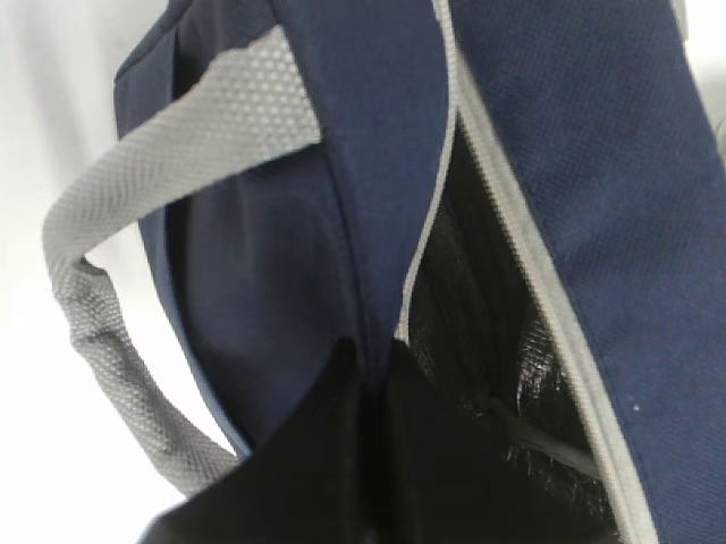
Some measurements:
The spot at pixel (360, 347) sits 10.8 centimetres from the camera.
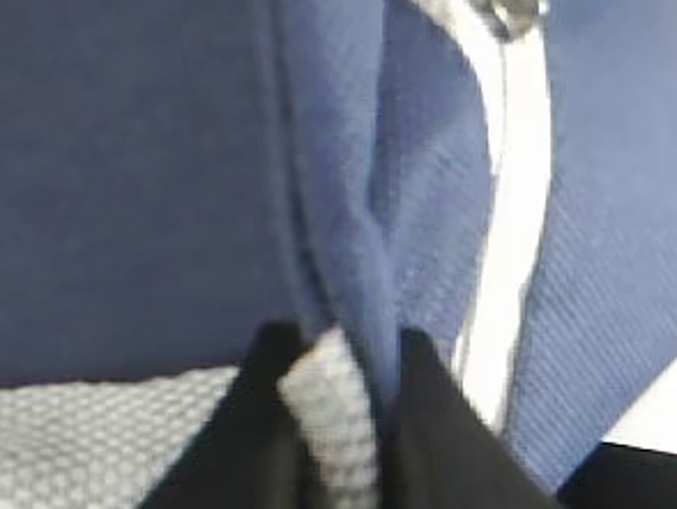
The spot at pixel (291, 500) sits 8.9 centimetres from the camera.
